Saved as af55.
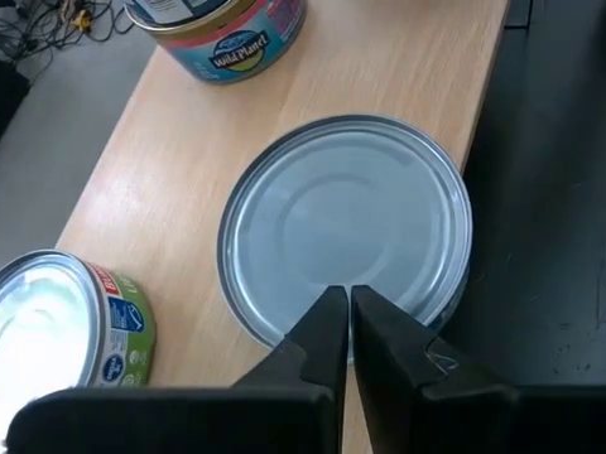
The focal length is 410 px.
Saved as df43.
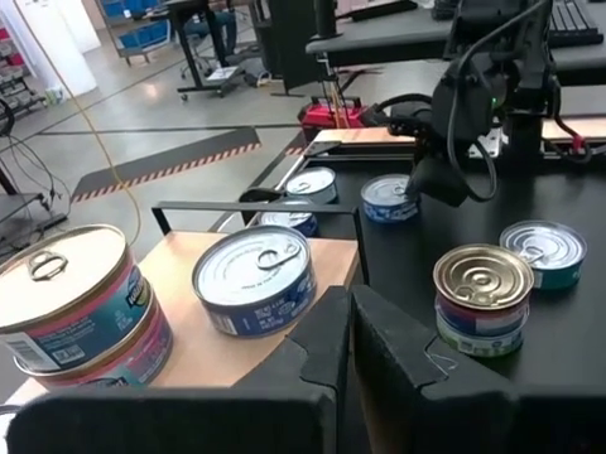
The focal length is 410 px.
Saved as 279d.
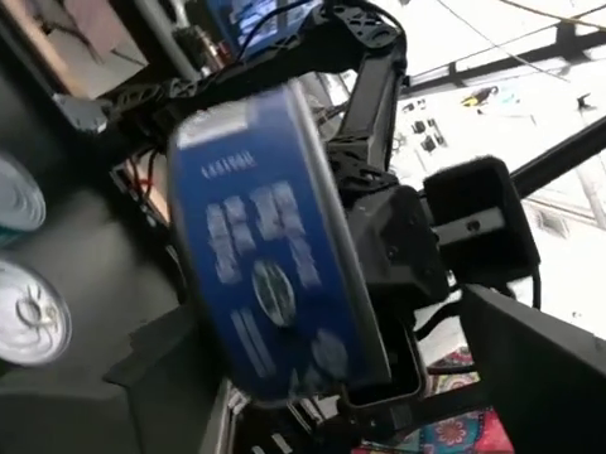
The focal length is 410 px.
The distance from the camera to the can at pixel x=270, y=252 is 7.8 cm.
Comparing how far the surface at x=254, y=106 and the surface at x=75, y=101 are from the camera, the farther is the surface at x=75, y=101.
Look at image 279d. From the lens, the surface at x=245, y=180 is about 8.2 cm away.
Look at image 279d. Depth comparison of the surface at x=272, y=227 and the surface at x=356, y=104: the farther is the surface at x=356, y=104.
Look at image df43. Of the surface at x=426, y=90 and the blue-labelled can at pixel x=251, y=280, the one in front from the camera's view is the blue-labelled can at pixel x=251, y=280.
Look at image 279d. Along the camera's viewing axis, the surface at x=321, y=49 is 48.1 cm out.
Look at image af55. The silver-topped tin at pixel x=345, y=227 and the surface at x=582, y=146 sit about 24.0 cm from each other.
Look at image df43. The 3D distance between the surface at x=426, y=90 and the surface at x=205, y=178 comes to 178.0 cm.
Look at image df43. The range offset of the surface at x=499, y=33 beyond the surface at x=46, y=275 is 16.6 cm.
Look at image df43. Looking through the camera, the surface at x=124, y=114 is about 450.0 cm away.
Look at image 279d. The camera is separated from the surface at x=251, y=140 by 8.5 cm.
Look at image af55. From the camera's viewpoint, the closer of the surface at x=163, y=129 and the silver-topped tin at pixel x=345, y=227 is the silver-topped tin at pixel x=345, y=227.
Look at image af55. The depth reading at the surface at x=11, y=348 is 16.3 cm.
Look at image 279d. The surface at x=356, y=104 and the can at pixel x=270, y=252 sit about 32.7 cm from each other.
